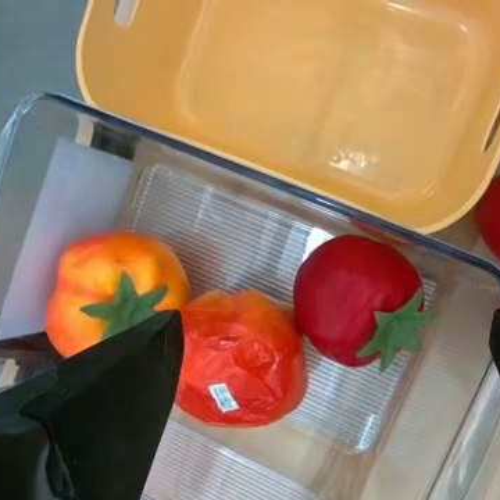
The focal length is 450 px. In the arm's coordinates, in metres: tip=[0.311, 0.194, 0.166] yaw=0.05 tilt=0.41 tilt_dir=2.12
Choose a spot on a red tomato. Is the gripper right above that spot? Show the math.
Red tomato: at (359, 300)
Going straight down, the gripper lands at: (363, 297)
Offset right in the image ≈ -0.002 m
Offset up in the image ≈ -0.002 m
Image right, in the arm's axes = (cos(yaw), sin(yaw)) = (cos(0.05), sin(0.05)) = (0.999, 0.050)
Image up, in the arm's axes = (-sin(yaw), cos(yaw)) = (-0.050, 0.999)
Move = offset right × image right + offset up × image up = -0.002 × (0.999, 0.050) + (-0.002) × (-0.050, 0.999) = (-0.002, -0.002) m
Target = tip + move = (0.311, 0.194) + (-0.002, -0.002) = (0.309, 0.192) m
Length of the move = √((-0.002)² + (-0.002)²) = 0.003 m
Lined up (within 0.02 m)? 0.003 < 0.02, so yes
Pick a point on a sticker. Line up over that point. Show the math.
Sticker: at (224, 397)
Going straight down, the gripper lands at: (363, 297)
Offset right in the image ≈ -0.070 m
Offset up in the image ≈ -0.053 m
Image right, in the arm's axes = (cos(yaw), sin(yaw)) = (cos(0.05), sin(0.05)) = (0.999, 0.050)
Image up, in the arm's axes = (-sin(yaw), cos(yaw)) = (-0.050, 0.999)
Move = offset right × image right + offset up × image up = -0.070 × (0.999, 0.050) + (-0.053) × (-0.050, 0.999) = (-0.067, -0.056) m
Target = tip + move = (0.311, 0.194) + (-0.067, -0.056) = (0.244, 0.138) m
Length of the move = √((-0.067)² + (-0.056)²) = 0.087 m
Lined up already (within 0.02 m)? 0.087 ≥ 0.02, so no
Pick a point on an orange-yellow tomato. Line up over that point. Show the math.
Orange-yellow tomato: at (103, 284)
Going straight down, the gripper lands at: (363, 297)
Offset right in the image ≈ -0.131 m
Offset up in the image ≈ 0.005 m
Image right, in the arm's axes = (cos(yaw), sin(yaw)) = (cos(0.05), sin(0.05)) = (0.999, 0.050)
Image up, in the arm's axes = (-sin(yaw), cos(yaw)) = (-0.050, 0.999)
Move = offset right × image right + offset up × image up = -0.131 × (0.999, 0.050) + 0.005 × (-0.050, 0.999) = (-0.131, -0.002) m
Target = tip + move = (0.311, 0.194) + (-0.131, -0.002) = (0.180, 0.192) m
Length of the move = √((-0.131)² + (-0.002)²) = 0.131 m
Lined up already (within 0.02 m)? 0.131 ≥ 0.02, so no
